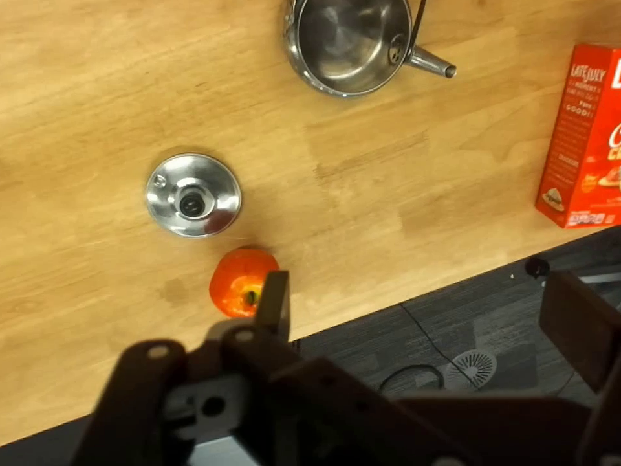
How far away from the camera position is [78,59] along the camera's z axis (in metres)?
0.430

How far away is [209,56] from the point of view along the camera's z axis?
445 mm

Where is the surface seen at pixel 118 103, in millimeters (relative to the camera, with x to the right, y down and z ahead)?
(-178, -121, 452)

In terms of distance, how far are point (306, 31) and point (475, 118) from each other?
0.711ft

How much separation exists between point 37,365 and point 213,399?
55.7cm

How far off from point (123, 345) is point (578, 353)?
54.2cm

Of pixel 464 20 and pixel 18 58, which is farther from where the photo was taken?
pixel 464 20

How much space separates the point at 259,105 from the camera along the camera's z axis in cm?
47.2

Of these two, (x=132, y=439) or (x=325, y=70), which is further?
(x=325, y=70)

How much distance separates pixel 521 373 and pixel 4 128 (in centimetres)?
186.3

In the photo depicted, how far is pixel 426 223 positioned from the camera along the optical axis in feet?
1.859

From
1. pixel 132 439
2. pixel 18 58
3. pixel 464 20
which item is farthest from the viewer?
pixel 464 20

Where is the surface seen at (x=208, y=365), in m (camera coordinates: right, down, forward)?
(-0.024, 0.031, 0.111)

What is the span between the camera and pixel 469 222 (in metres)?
0.576

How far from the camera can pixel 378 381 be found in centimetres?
169.1

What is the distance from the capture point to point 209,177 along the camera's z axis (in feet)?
1.590

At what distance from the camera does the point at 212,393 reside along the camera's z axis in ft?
0.365

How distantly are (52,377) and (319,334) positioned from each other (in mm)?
1025

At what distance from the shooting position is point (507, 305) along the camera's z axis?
1.629 m

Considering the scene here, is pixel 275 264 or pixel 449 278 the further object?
pixel 449 278

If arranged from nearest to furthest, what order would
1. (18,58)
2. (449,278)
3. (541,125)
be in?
1. (18,58)
2. (541,125)
3. (449,278)

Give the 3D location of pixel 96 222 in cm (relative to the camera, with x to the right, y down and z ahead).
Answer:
(-21.9, -1.0, 50.1)

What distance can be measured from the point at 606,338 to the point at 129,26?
0.437m
